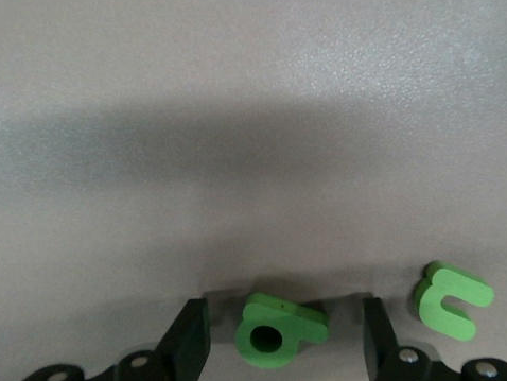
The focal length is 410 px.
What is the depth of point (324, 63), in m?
0.144
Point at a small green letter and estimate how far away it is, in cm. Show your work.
Pixel: (444, 280)
Edges: (436, 329), (465, 272)
Size in pixels = √((465 − 436)² + (329 − 272)²) = 64 px
True size ≈ 2.4 cm
Distance = focal length × true size ÷ size in pixels = 410 × 2.4 ÷ 64 = 15.4 cm
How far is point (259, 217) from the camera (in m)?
0.151
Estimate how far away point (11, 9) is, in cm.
14.1
